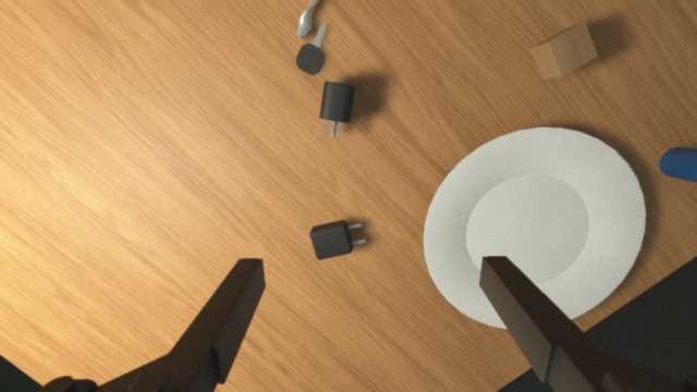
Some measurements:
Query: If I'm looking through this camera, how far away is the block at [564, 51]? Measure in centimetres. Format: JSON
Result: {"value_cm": 29.5}
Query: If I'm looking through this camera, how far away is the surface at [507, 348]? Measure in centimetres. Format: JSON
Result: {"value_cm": 41.0}
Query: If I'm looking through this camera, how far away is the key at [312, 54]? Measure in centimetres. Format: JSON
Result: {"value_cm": 33.2}
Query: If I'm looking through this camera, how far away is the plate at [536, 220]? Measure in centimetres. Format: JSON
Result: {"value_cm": 36.4}
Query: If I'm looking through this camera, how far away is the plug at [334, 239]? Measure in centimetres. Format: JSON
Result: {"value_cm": 36.1}
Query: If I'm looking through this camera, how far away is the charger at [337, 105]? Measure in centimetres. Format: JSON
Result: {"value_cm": 31.0}
